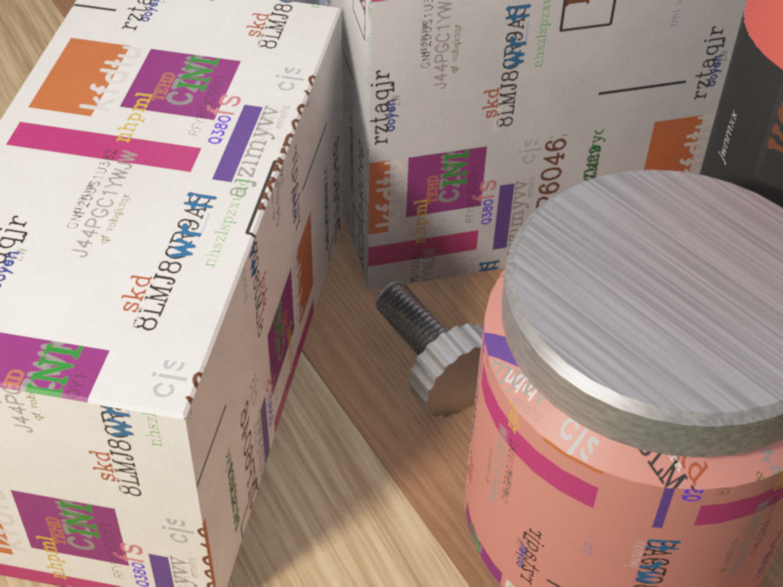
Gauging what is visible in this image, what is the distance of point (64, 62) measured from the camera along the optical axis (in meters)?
0.349

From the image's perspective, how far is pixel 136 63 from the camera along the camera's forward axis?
349mm

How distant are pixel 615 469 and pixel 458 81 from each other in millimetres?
133

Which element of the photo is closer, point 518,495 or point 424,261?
point 518,495

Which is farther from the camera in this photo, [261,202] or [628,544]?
[261,202]

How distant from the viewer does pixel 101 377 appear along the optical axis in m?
0.273

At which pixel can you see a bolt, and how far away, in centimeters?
(436, 351), 36.0 centimeters

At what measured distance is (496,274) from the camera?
41.8cm

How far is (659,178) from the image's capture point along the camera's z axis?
30.7 cm

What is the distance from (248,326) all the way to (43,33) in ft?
0.811

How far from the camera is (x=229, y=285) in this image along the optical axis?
11.53 inches

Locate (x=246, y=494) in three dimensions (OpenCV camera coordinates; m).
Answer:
(-0.040, 0.055, 0.343)

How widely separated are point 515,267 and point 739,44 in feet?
0.311

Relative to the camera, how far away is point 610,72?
0.367m

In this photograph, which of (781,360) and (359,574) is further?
(359,574)

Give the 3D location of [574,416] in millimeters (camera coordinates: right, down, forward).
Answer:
(40, 27, 271)

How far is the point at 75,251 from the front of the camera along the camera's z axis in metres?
0.299

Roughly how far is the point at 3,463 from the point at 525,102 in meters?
0.178
